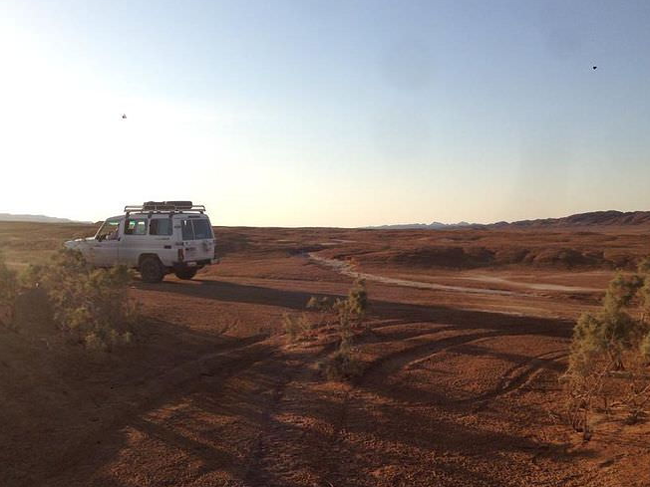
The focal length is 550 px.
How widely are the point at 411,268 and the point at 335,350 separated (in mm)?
23055

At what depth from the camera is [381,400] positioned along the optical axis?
7.92 m

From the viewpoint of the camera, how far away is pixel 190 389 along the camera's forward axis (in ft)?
27.1

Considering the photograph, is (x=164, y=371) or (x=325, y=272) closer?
(x=164, y=371)

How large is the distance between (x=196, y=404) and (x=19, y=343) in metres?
3.49

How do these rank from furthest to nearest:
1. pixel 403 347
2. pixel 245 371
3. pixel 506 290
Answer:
pixel 506 290 → pixel 403 347 → pixel 245 371

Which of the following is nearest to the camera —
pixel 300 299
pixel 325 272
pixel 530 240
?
pixel 300 299

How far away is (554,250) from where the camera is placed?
122 feet

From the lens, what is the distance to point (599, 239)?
2281 inches

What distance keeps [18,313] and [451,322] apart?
9607mm

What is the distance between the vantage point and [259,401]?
7.82 metres

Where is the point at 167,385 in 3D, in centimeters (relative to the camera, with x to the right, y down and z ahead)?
(-242, 219, 837)

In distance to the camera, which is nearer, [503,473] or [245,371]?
[503,473]

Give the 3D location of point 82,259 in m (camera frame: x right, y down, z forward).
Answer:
(-6.32, 0.42, 14.13)

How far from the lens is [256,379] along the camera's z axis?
8.86 metres

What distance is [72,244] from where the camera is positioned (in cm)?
1990

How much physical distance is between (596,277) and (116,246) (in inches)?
921

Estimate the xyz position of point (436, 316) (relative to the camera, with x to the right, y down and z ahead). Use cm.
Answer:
(291, 191, 1432)

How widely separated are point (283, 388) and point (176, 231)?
11.3 m

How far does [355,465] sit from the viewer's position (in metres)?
5.90

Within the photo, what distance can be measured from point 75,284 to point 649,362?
425 inches

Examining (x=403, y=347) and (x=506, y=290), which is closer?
(x=403, y=347)

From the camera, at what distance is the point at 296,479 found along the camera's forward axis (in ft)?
18.2
